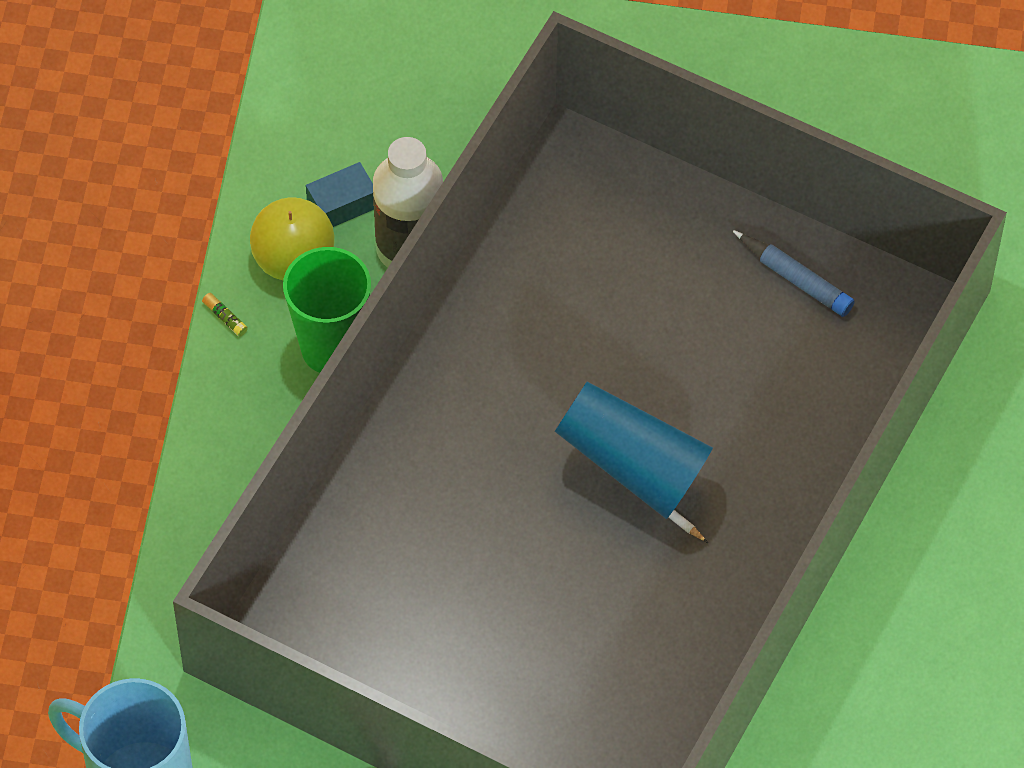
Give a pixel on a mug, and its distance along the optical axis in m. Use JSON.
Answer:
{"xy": [127, 727], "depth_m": 3.050}

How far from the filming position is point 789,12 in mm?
4367

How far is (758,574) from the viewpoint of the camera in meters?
3.15

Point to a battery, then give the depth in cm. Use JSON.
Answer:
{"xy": [225, 314], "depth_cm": 325.5}

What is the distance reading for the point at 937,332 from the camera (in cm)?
312.3

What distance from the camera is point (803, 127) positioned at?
3.21m

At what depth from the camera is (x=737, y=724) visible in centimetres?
303.9

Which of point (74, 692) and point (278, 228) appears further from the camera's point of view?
point (74, 692)

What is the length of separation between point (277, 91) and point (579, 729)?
62.9 cm

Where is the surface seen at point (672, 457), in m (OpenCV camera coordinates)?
(0.123, 0.056, 3.119)

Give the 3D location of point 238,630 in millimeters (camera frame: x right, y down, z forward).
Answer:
(-201, 181, 2995)

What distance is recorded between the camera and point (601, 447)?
312.7cm

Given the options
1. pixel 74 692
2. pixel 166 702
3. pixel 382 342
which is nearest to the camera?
pixel 166 702

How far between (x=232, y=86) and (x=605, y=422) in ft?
4.25

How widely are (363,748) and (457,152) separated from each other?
550 mm

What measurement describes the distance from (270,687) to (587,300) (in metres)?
0.44

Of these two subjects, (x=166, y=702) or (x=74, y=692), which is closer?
(x=166, y=702)

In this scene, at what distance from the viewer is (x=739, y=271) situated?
3286mm

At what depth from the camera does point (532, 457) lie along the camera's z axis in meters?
3.20
